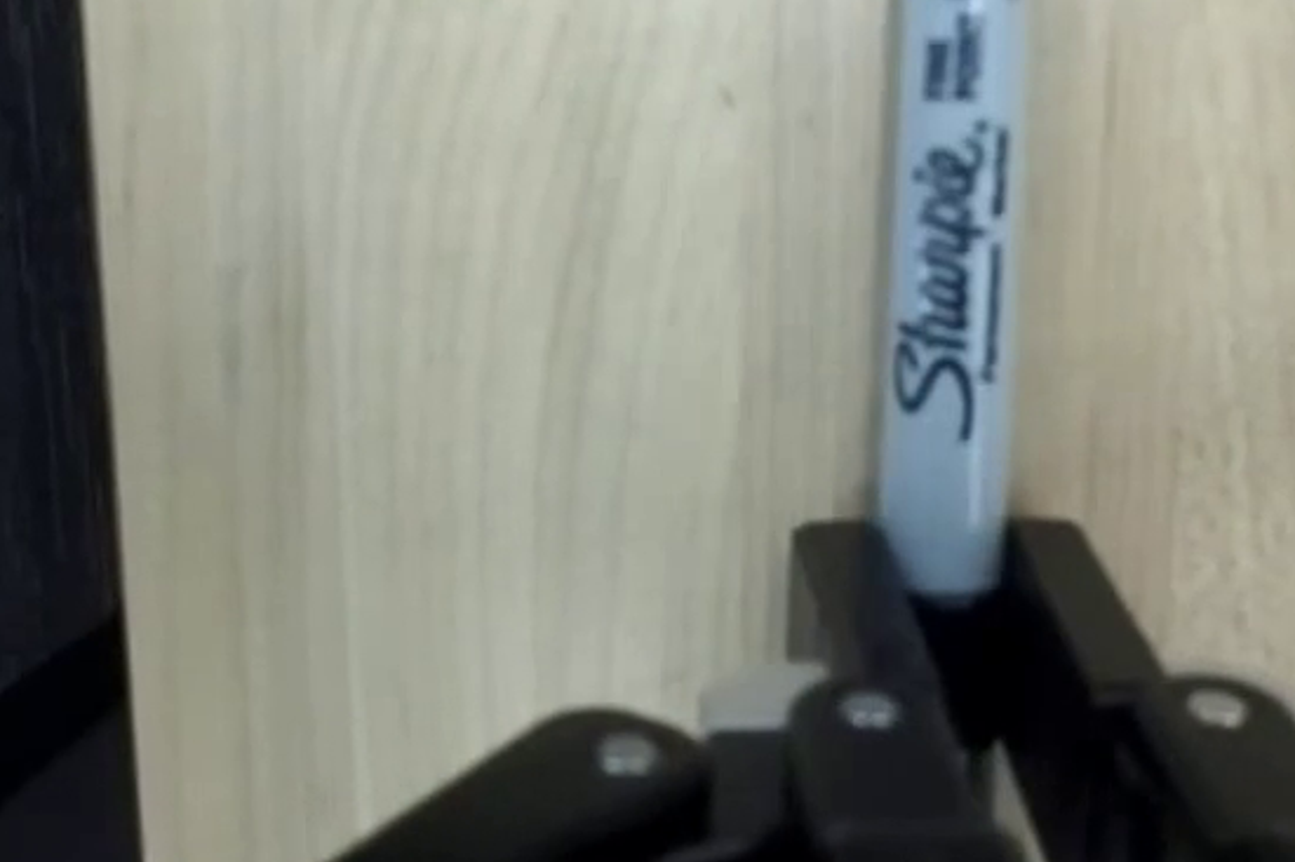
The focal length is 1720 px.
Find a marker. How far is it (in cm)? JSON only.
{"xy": [943, 449], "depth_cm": 16.0}
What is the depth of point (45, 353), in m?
1.089
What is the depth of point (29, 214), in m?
1.078
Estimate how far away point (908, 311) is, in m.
0.160
